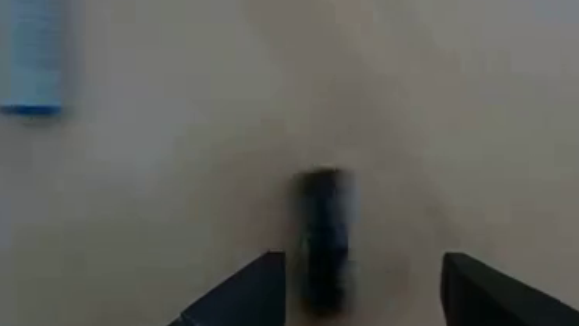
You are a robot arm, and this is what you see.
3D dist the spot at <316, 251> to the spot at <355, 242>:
10 millimetres
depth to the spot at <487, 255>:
112 millimetres
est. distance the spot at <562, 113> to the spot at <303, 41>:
62 millimetres
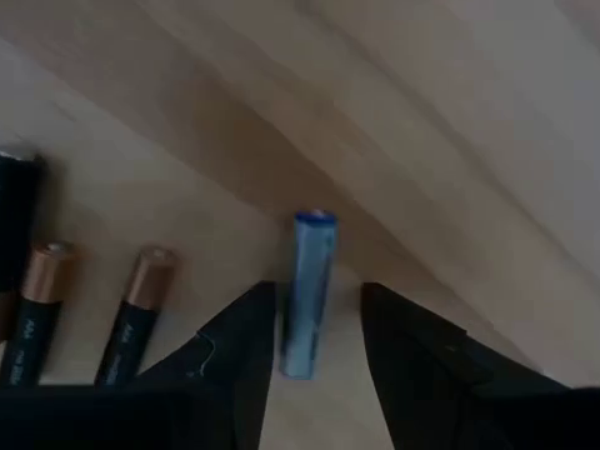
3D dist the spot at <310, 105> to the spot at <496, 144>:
47 millimetres
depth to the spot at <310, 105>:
97 millimetres
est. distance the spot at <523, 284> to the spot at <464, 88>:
55 millimetres
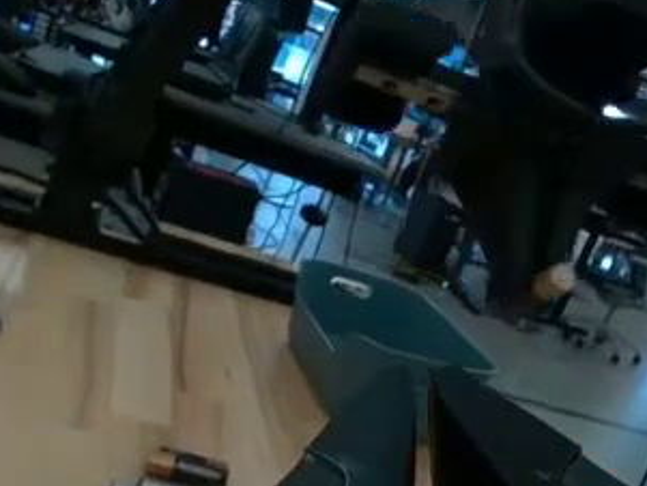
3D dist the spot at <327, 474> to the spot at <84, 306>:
561 millimetres
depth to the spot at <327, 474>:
68 millimetres
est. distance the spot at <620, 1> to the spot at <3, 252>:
560 millimetres
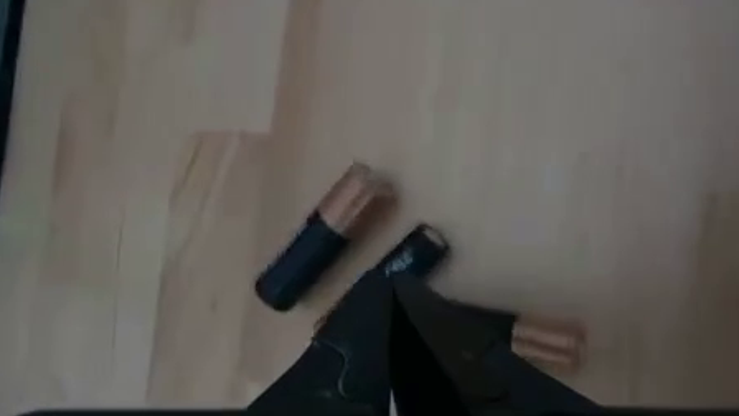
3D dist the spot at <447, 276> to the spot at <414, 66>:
57 millimetres
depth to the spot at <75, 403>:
223 millimetres
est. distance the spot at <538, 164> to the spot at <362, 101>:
54 millimetres
